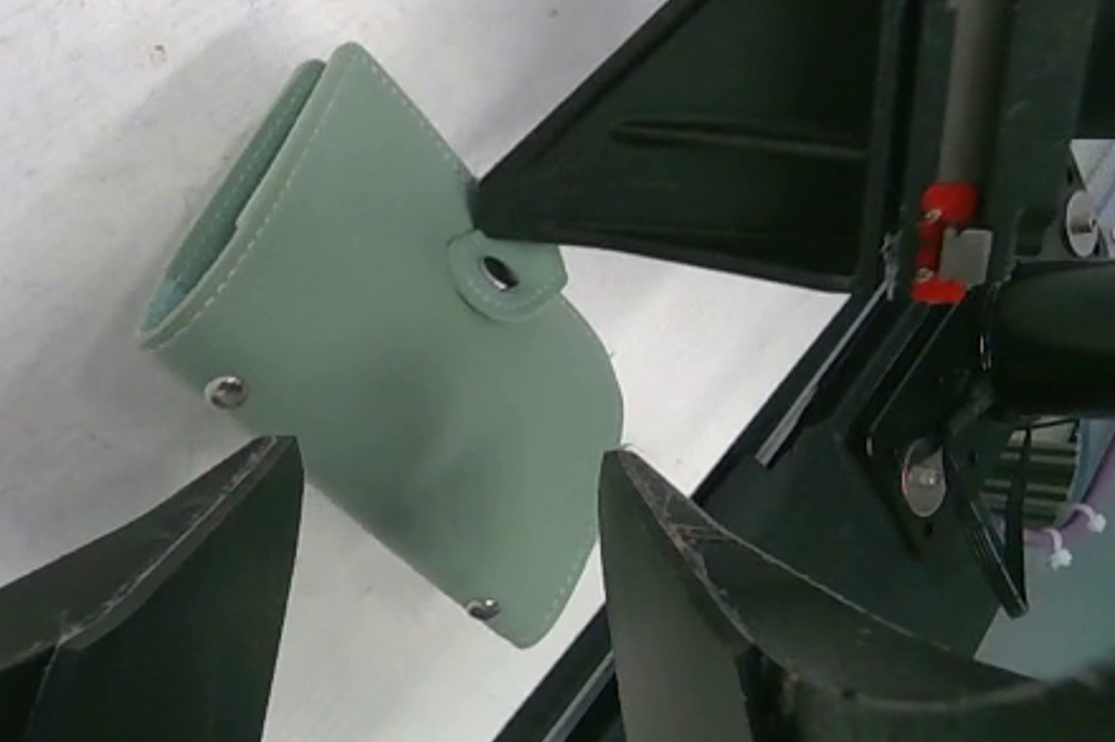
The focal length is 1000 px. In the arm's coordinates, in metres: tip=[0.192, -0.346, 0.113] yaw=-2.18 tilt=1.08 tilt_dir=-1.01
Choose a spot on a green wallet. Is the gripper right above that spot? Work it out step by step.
Green wallet: pixel (335, 305)
Going straight down, the gripper lands at: (360, 459)
Offset right in the image ~ -0.006 m
Offset up in the image ~ 0.026 m
Image right, in the arm's axes = (cos(yaw), sin(yaw)) = (cos(-2.18), sin(-2.18)) = (-0.572, -0.820)
Image up, in the arm's axes = (-sin(yaw), cos(yaw)) = (0.820, -0.572)
Move = offset right * image right + offset up * image up = -0.006 * (-0.572, -0.820) + 0.026 * (0.820, -0.572) = (0.025, -0.010) m
Target = tip + move = (0.192, -0.346) + (0.025, -0.010) = (0.217, -0.356) m
Length of the move = sqrt(0.025**2 + (-0.010)**2) = 0.027 m
Lined up (within 0.02 m)? 0.027 >= 0.02, so no
